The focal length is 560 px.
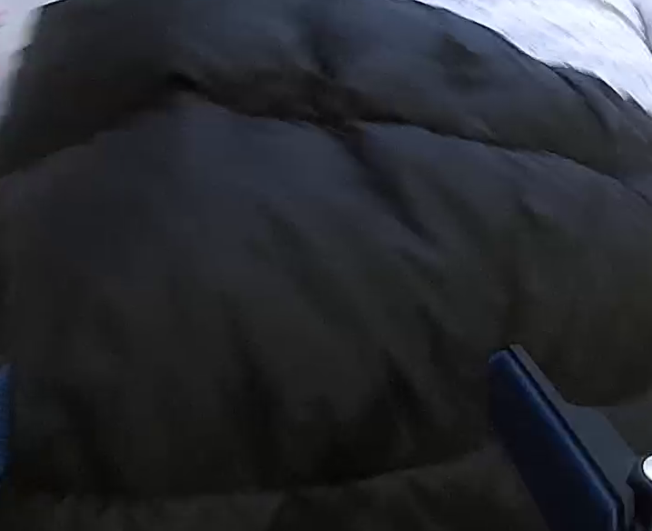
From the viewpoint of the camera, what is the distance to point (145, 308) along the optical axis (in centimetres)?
11.8

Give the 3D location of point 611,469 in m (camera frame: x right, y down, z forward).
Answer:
(0.041, 0.029, 0.068)

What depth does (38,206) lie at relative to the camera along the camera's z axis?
0.12m

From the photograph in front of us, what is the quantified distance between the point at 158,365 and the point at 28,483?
0.04m

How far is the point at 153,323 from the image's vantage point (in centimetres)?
11.7

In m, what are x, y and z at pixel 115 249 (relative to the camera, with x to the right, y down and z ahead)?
(-0.048, -0.003, 0.122)

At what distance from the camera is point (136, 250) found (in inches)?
4.84

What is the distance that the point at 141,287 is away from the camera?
119 mm

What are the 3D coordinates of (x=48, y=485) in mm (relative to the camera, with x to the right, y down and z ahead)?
(-56, 48, 101)

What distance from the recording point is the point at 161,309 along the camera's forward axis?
11.9 centimetres

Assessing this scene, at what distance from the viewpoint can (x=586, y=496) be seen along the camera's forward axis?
0.07 meters

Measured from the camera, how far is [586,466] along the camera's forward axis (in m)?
0.07

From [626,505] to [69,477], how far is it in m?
0.10

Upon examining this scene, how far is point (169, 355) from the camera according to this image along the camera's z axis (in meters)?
0.12
